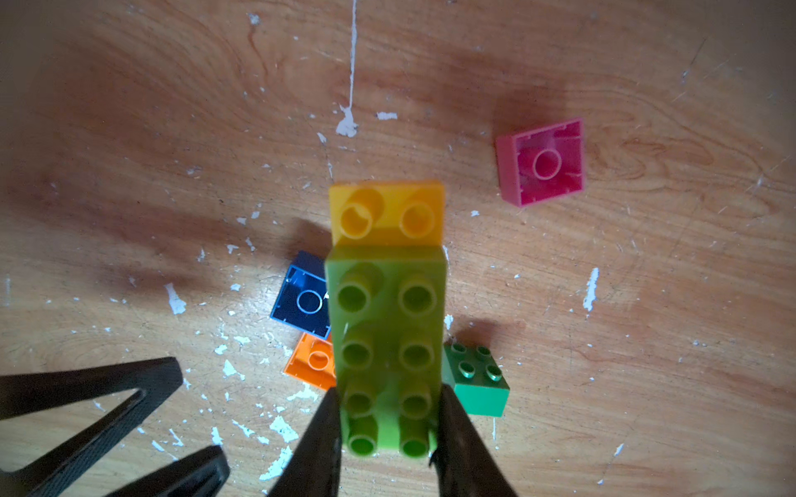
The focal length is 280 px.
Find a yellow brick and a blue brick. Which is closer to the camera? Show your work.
Yellow brick: at (379, 213), depth ≈ 7.3 cm
Blue brick: at (302, 302), depth ≈ 14.9 cm
Compare the depths: 7.3 < 14.9
Closer: yellow brick
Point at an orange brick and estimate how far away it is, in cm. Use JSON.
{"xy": [311, 365], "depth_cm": 16.9}
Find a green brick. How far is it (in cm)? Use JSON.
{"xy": [482, 390], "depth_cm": 15.6}
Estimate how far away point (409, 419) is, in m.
0.084
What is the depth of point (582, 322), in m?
0.183
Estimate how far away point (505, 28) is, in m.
0.133
